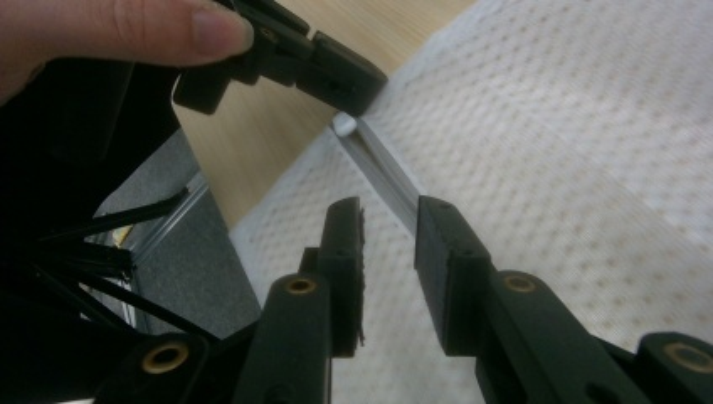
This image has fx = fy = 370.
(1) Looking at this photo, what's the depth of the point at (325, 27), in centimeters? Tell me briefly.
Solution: About 22.6 cm.
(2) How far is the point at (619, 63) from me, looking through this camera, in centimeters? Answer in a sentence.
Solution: It's about 13.6 cm away.
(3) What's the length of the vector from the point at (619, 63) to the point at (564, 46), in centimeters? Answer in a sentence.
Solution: I get 2.1 cm.
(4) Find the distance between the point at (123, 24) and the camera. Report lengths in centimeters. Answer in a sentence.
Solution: Its depth is about 10.3 cm.
